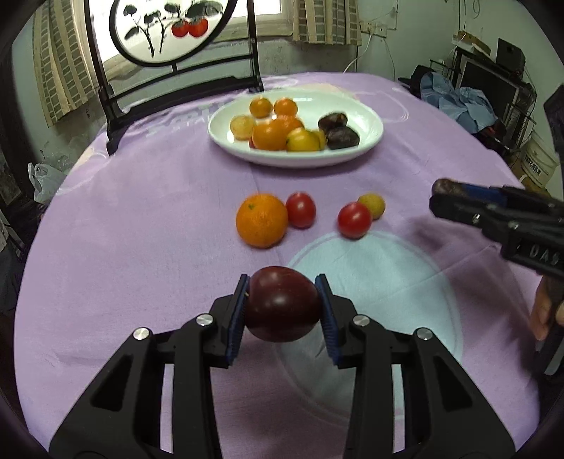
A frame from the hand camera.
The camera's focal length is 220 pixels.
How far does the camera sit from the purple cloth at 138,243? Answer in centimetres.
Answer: 18.6 cm
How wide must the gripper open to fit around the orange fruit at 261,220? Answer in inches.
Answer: 1.6 in
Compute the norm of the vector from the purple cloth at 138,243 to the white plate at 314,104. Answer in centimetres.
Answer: 35.9 cm
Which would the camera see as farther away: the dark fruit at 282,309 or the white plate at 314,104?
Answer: The white plate
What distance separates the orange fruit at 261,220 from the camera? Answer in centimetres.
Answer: 16.1 cm
